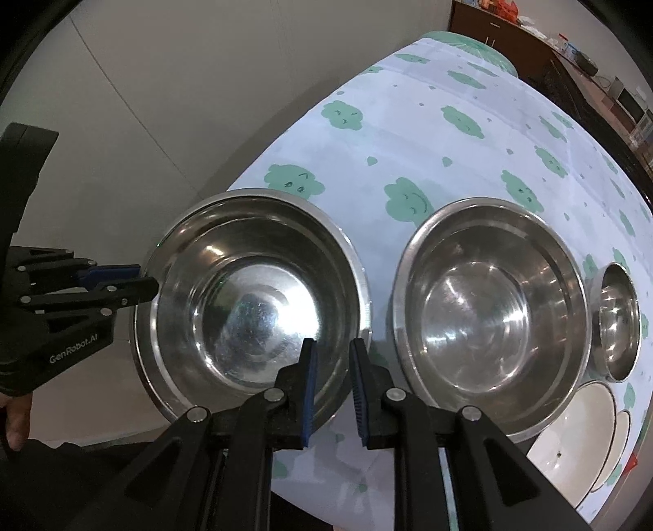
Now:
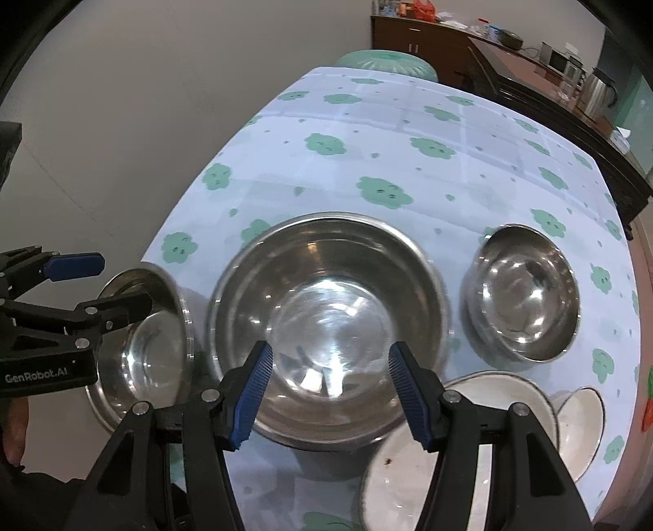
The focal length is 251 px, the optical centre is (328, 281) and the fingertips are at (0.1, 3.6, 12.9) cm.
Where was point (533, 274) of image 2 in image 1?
[617, 309]
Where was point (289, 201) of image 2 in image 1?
[437, 170]
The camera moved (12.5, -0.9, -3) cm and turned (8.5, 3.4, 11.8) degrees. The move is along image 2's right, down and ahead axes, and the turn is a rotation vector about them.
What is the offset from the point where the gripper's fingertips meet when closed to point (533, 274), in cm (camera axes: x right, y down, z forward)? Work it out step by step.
Match in image 1: (617, 309)
Lens distortion: too large to triangulate
Depth ≈ 17.9 cm
Right of the camera ≈ 19.3 cm
Down from the camera ≈ -0.7 cm
Offset = (right, down, depth) - fingertips = (19.3, -0.7, 17.9) - (0.1, 3.6, 12.9) = (19.2, -4.3, 5.0) cm
Would closing now pinch that exact spot? no
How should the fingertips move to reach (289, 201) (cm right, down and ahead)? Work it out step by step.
Match in image 1: (437, 170)
Lens distortion: too large to triangulate
Depth ≈ 28.1 cm
Right of the camera ≈ -4.6 cm
Down from the camera ≈ -9.3 cm
Offset = (right, down, depth) - fingertips = (-4.6, -9.3, 28.1) - (0.1, 3.6, 12.9) = (-4.7, -12.9, 15.2) cm
Would closing now pinch that exact spot? no
